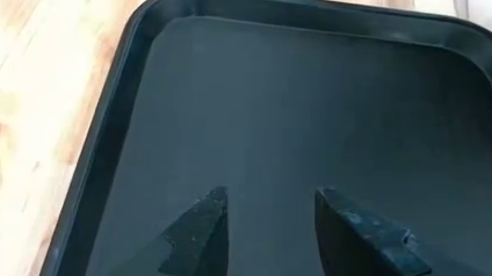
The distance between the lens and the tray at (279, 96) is 32.2 cm.
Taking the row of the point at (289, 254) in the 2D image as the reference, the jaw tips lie above it.
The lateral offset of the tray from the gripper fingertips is 2.2 cm to the right.
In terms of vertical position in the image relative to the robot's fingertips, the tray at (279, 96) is further up.
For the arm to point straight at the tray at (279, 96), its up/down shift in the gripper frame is 2.5 cm down.
